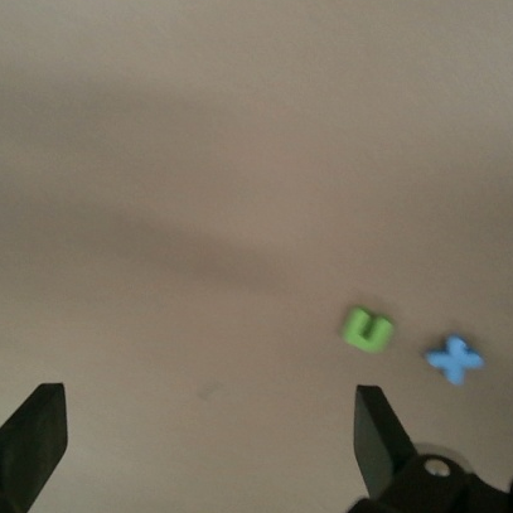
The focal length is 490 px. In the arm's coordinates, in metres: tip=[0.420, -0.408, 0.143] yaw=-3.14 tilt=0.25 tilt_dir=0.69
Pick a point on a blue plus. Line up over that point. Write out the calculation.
Blue plus: at (459, 356)
Where the gripper would land: (271, 268)
Gap right in the picture ~ 0.115 m
Gap up in the picture ~ -0.048 m
Picture right, in the arm's axes = (cos(yaw), sin(yaw)) = (cos(-3.14), sin(-3.14)) = (-1.000, -0.002)
Picture up, in the arm's axes = (-sin(yaw), cos(yaw)) = (0.002, -1.000)
Move = gap right * picture right + gap up * picture up = 0.115 * (-1.000, -0.002) + (-0.048) * (0.002, -1.000) = (-0.115, 0.048) m
Goal = tip + move = (0.420, -0.408) + (-0.115, 0.048) = (0.305, -0.360) m
Length of the move = sqrt((-0.115)**2 + 0.048**2) = 0.125 m
Lined up to begin with (within 0.02 m)? 0.125 >= 0.02, so no
